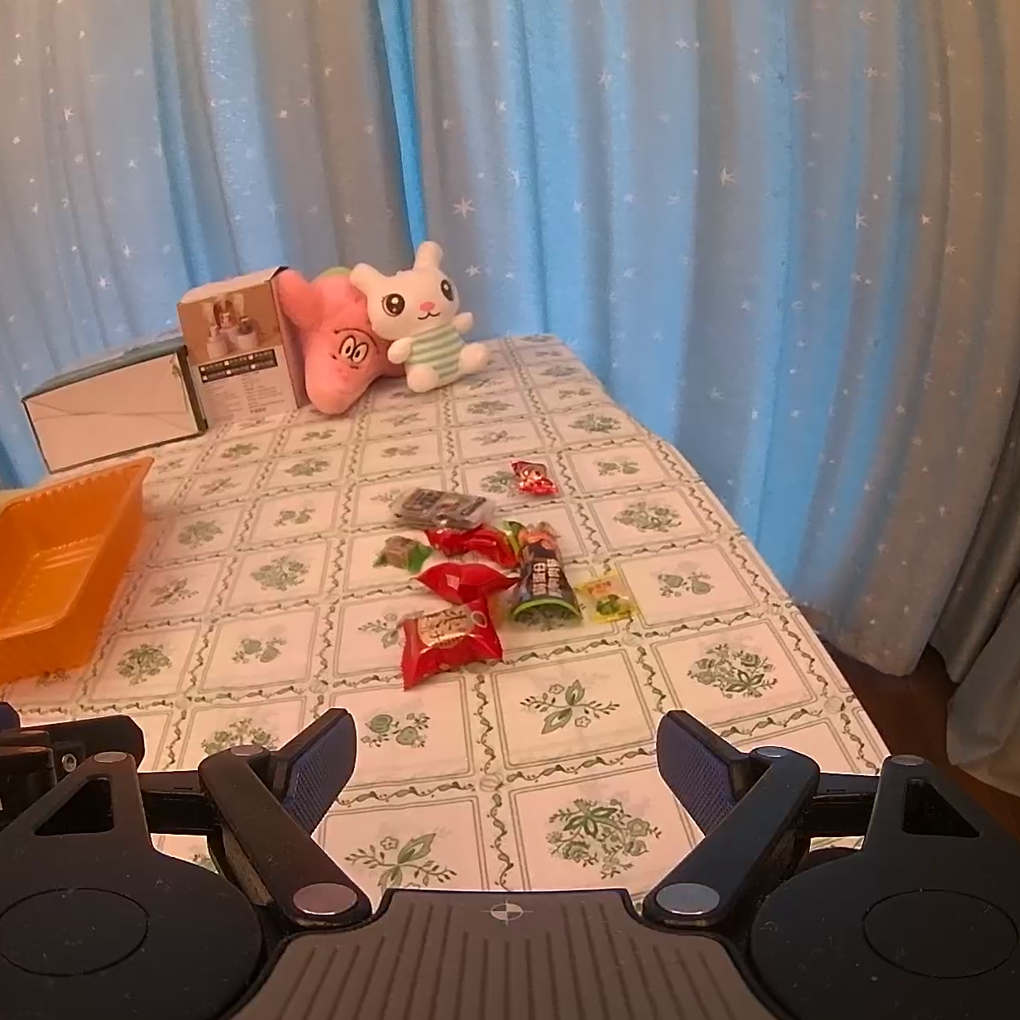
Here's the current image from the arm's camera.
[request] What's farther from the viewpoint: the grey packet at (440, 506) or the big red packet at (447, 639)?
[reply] The grey packet.
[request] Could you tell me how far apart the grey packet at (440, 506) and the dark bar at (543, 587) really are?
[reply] 13.3 cm.
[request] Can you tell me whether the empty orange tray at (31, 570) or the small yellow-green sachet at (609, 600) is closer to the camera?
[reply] The small yellow-green sachet.
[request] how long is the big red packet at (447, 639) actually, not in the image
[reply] 6.1 cm.
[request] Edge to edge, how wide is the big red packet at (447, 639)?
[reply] 3.7 cm.
